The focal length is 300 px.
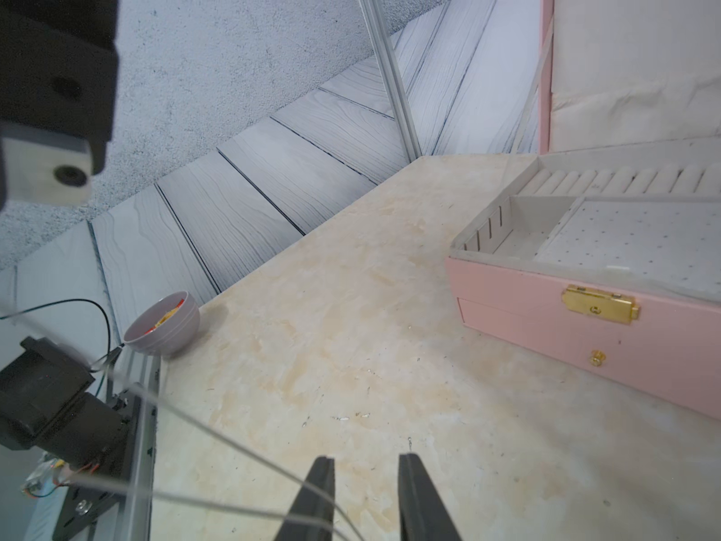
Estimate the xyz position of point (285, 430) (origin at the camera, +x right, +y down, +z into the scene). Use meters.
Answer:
(-0.070, 0.140, 0.278)

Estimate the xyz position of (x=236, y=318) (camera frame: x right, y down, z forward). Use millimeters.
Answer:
(-196, 72, 480)

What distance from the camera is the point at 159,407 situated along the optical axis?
1.266 feet

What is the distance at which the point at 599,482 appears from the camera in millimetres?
162

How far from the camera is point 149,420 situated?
1.224 ft

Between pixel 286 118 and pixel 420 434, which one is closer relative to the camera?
pixel 420 434

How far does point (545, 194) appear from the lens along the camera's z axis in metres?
0.268

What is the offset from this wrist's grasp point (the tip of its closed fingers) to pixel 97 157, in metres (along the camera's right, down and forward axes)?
(-0.089, -0.090, 0.010)

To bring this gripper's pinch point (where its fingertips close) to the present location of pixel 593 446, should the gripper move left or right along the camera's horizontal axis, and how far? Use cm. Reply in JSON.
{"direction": "right", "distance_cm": 13.9}

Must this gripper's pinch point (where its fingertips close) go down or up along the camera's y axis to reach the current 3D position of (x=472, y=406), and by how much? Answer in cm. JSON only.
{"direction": "down", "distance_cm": 4.1}

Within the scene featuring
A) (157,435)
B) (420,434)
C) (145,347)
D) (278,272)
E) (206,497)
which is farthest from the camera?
(278,272)

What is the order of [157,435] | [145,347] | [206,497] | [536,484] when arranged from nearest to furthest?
[536,484] → [206,497] → [157,435] → [145,347]

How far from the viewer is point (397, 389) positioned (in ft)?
0.861

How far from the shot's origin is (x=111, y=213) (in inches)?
24.05

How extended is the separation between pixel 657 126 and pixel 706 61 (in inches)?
1.68

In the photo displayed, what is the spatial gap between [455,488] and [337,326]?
8.20 inches

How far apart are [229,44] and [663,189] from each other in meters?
0.730

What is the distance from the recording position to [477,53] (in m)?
0.547

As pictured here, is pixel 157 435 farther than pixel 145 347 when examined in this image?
No

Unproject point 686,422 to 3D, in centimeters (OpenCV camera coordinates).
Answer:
(18.7, 8.1, 16.7)

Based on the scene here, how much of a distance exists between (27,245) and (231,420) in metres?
0.576

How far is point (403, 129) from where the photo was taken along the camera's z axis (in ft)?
2.472

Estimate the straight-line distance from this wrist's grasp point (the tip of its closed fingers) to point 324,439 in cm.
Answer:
18.4

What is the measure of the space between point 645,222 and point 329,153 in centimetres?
64.0

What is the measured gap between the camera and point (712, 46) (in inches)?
8.65

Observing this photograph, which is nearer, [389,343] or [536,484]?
[536,484]

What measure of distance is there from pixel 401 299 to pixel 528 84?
15.94 inches
